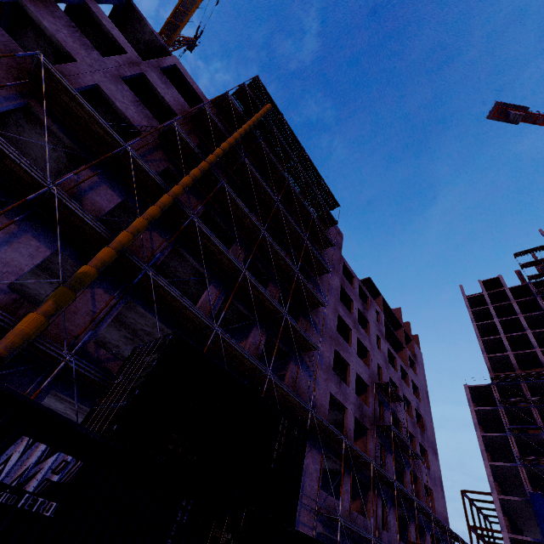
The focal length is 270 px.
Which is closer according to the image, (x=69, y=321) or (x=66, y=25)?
(x=69, y=321)

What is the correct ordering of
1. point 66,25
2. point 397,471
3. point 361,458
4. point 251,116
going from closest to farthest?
point 66,25, point 361,458, point 251,116, point 397,471

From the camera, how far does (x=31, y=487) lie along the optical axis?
4.23 m

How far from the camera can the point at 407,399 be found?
34.6 metres

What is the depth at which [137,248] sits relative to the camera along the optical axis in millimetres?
12602

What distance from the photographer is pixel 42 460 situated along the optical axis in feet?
14.5

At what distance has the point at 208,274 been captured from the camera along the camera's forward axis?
1548 cm

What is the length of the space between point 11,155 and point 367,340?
102 ft

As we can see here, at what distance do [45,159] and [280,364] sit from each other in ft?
59.8

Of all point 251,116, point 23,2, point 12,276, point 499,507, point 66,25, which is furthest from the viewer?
point 499,507

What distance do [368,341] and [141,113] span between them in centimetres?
2897

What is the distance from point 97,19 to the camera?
15.4m

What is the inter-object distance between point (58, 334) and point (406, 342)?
159ft

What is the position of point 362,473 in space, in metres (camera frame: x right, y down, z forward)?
(6.99, 15.53, 21.02)

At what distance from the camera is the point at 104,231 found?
9.92 metres

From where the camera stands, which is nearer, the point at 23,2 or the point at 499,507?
the point at 23,2

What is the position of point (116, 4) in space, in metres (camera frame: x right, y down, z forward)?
(-10.13, -17.46, 17.77)

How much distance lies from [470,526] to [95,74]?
6238 cm

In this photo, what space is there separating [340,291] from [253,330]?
55.0 ft

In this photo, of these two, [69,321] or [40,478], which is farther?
[69,321]

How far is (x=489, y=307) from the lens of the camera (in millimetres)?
60219

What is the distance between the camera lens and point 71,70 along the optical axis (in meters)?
13.0

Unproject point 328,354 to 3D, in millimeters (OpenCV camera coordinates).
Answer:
(4750, 6894, 22859)
